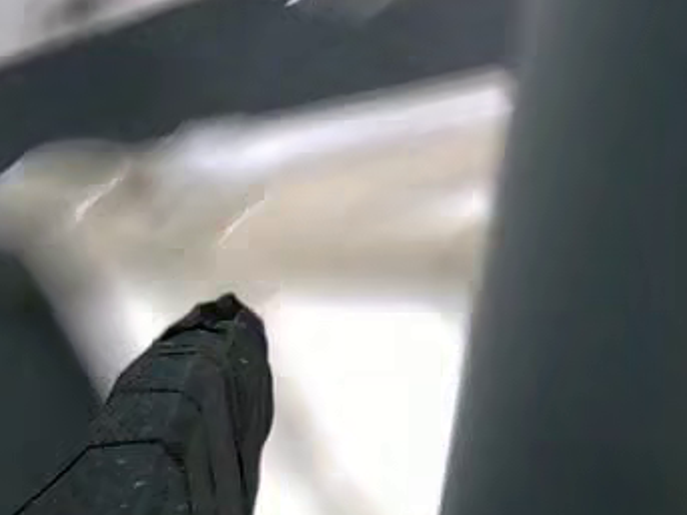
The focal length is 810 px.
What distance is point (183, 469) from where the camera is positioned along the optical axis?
0.235ft

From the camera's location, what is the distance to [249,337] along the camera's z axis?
0.340ft

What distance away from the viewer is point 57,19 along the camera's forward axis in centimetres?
76.7

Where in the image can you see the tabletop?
[199, 73]

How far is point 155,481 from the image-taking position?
0.068 m

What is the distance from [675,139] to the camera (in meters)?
0.051

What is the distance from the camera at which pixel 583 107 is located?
5.5cm

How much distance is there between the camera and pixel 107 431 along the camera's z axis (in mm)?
76
